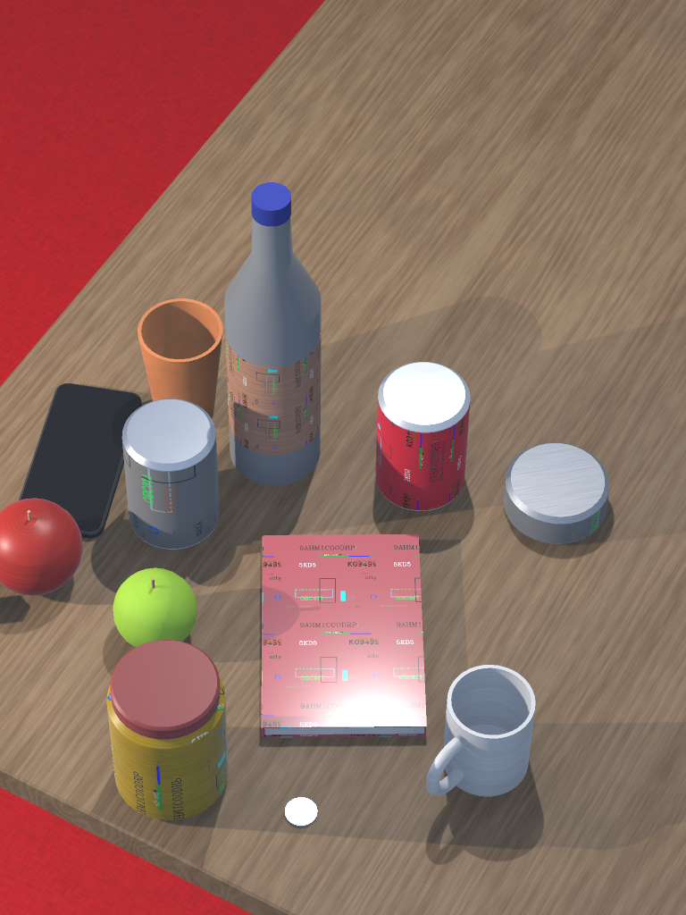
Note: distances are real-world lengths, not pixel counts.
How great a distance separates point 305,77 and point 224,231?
21.6 centimetres

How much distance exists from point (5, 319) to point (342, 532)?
44.39 inches

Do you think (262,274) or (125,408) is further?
(125,408)

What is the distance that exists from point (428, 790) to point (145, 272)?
607mm

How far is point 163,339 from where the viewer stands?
2.18 meters

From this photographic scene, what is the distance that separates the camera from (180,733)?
6.161ft

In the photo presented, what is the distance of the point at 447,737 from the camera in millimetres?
1964

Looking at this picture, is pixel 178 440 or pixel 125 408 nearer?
pixel 178 440

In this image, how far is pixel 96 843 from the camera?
8.887ft

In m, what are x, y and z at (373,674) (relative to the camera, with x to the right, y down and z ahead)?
(0.024, 0.169, 2.035)

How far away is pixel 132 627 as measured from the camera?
2.02m

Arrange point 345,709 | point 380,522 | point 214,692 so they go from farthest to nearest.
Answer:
point 380,522
point 345,709
point 214,692

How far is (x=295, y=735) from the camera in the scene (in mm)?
2014

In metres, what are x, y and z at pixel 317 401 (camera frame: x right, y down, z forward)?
(-0.021, -0.045, 2.124)

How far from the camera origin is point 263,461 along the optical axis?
2.15 m

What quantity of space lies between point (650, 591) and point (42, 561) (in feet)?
1.60

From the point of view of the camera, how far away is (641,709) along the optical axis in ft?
6.67
